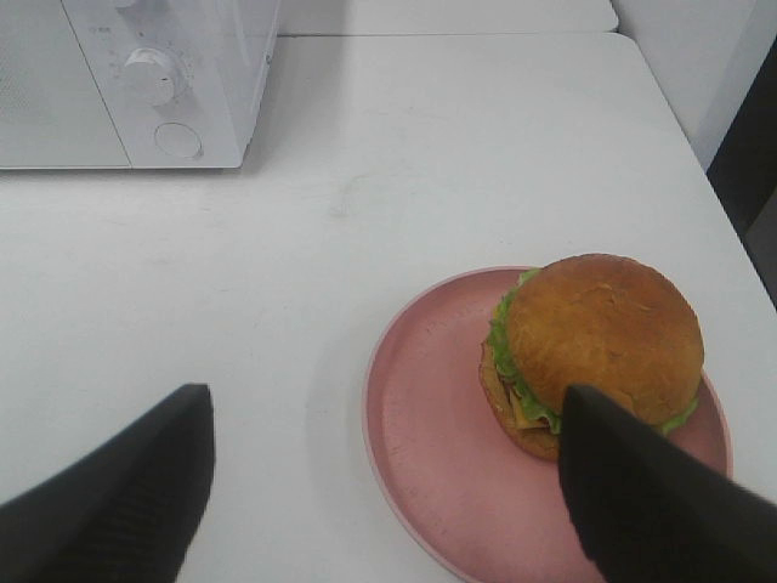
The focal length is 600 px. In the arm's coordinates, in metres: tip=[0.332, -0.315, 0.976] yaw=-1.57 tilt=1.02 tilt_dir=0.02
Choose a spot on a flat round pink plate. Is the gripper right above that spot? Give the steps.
Flat round pink plate: pixel (425, 413)
Going straight down, the gripper lands: below the image
Offset right in the image ≈ 0.025 m
Offset up in the image ≈ 0.111 m
Image right, in the arm's axes = (cos(yaw), sin(yaw)) = (cos(-1.57), sin(-1.57)) = (0.001, -1.000)
Image up, in the arm's axes = (-sin(yaw), cos(yaw)) = (1.000, 0.001)
Move = offset right * image right + offset up * image up = 0.025 * (0.001, -1.000) + 0.111 * (1.000, 0.001) = (0.111, -0.025) m
Goal = tip + move = (0.332, -0.315) + (0.111, -0.025) = (0.443, -0.340) m
Distance to move = sqrt(0.111^2 + (-0.025)^2) = 0.114 m
Lined up (within 0.02 m)? 0.114 >= 0.02, so no
